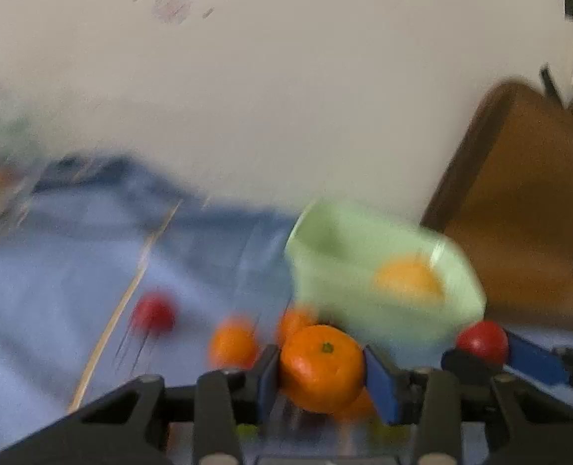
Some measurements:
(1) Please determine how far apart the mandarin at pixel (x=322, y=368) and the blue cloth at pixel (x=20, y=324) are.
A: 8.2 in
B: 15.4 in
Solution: A
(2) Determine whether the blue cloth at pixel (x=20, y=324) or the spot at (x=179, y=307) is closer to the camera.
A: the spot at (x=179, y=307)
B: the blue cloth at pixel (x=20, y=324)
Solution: B
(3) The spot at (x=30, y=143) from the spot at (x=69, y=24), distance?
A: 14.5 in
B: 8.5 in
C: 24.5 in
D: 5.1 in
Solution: D
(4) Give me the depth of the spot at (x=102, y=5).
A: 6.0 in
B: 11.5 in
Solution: B
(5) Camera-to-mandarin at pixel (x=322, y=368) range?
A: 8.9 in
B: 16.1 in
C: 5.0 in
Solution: C
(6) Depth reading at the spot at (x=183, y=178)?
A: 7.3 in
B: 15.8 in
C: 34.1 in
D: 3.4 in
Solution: B
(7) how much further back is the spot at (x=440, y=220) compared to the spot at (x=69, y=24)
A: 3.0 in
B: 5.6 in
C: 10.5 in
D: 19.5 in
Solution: B
